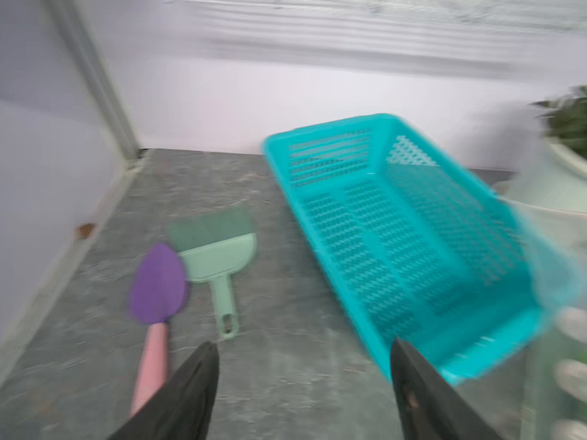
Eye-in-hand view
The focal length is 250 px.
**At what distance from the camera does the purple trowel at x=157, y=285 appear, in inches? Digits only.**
13.2

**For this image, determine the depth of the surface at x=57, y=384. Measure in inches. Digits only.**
10.6

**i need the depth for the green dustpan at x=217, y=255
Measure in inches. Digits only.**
14.4

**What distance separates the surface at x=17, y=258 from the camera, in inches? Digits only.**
13.5

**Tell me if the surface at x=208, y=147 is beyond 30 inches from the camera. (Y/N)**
N.

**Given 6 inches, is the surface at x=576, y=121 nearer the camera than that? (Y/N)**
N.

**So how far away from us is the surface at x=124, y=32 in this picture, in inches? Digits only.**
16.4

